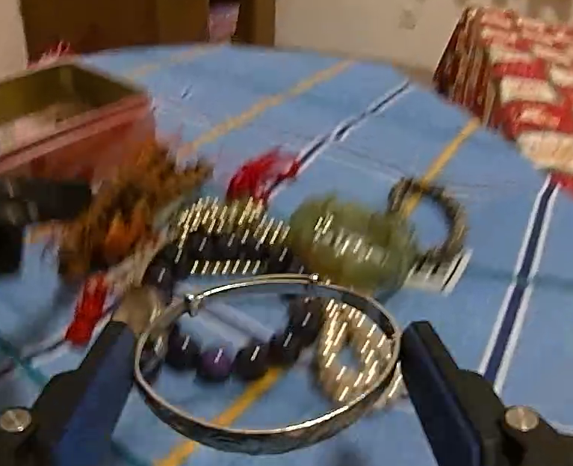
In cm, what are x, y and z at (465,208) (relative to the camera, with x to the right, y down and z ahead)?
(10.4, -1.3, 25.3)

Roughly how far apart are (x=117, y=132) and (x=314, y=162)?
0.433ft

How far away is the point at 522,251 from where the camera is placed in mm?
211

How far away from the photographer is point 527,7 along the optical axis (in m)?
1.796

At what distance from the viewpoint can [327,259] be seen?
20.4 centimetres

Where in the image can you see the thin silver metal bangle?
(270, 365)

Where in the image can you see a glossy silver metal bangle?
(270, 436)

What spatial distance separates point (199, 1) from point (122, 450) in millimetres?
1458

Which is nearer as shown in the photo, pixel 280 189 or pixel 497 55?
pixel 280 189

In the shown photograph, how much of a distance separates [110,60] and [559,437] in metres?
0.528

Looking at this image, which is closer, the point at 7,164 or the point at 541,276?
the point at 541,276

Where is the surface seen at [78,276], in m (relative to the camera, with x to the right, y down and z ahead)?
(-0.103, 0.022, 0.211)

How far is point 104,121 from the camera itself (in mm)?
266

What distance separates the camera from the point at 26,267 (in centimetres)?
21.2

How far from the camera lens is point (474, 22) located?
38.38 inches

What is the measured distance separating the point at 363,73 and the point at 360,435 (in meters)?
0.385

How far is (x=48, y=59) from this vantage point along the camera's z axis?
116.9cm

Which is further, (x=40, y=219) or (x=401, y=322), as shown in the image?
(x=401, y=322)

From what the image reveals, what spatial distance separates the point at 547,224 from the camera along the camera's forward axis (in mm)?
221
